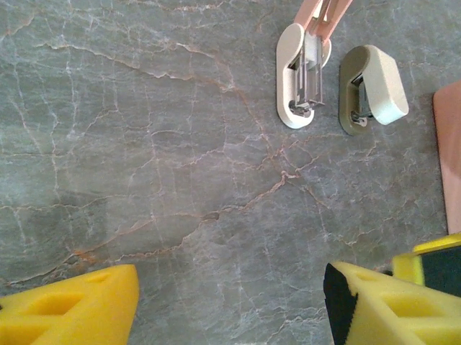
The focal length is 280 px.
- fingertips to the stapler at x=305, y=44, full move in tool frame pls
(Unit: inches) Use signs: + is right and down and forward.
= [+1.9, -2.7, +5.2]
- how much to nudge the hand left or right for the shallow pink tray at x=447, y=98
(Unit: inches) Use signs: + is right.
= +8.5
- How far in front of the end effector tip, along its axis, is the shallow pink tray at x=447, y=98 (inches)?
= 8.6
